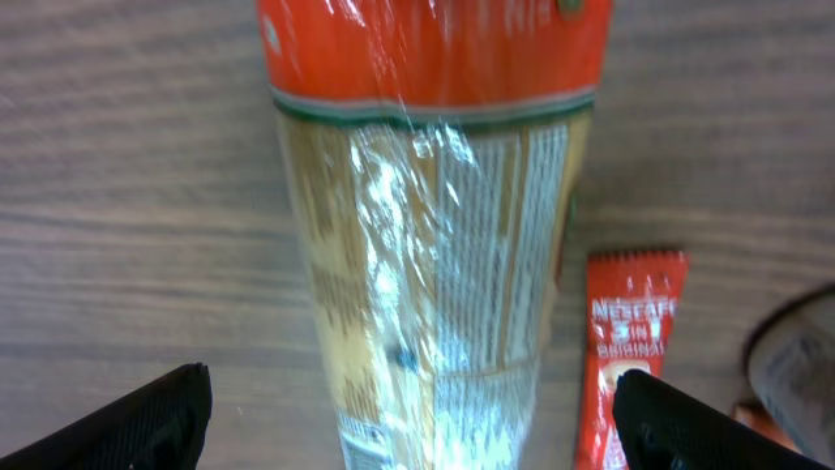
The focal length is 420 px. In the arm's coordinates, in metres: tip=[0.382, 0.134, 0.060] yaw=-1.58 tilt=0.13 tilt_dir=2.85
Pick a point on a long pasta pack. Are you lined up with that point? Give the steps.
Long pasta pack: pixel (433, 90)
Spot straight below the gripper: (417, 306)
Offset right in the picture ≈ 0.003 m
Offset up in the picture ≈ 0.059 m
Picture right, in the arm's axes = (cos(yaw), sin(yaw)) = (cos(-1.58), sin(-1.58)) = (-0.009, -1.000)
Picture up, in the arm's axes = (-sin(yaw), cos(yaw)) = (1.000, -0.009)
Move = offset right × picture right + offset up × picture up = 0.003 × (-0.009, -1.000) + 0.059 × (1.000, -0.009) = (0.059, -0.004) m
Target = tip + move = (0.382, 0.134) + (0.059, -0.004) = (0.441, 0.130) m
Distance to move = √(0.059² + (-0.004)²) = 0.059 m
Lined up (within 0.02 m)? 0.059 ≥ 0.02, so no
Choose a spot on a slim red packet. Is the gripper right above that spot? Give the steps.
Slim red packet: pixel (636, 280)
Spot straight below the gripper: (417, 306)
Offset right in the picture ≈ 0.076 m
Offset up in the picture ≈ -0.012 m (as if seen from straight overhead; perspective puts the point's pixel above the landing spot)
Picture right, in the arm's axes = (cos(yaw), sin(yaw)) = (cos(-1.58), sin(-1.58)) = (-0.009, -1.000)
Picture up, in the arm's axes = (-sin(yaw), cos(yaw)) = (1.000, -0.009)
Move = offset right × picture right + offset up × picture up = 0.076 × (-0.009, -1.000) + (-0.012) × (1.000, -0.009) = (-0.013, -0.076) m
Target = tip + move = (0.382, 0.134) + (-0.013, -0.076) = (0.369, 0.058) m
Distance to move = √((-0.013)² + (-0.076)²) = 0.077 m
Lined up (within 0.02 m)? 0.077 ≥ 0.02, so no
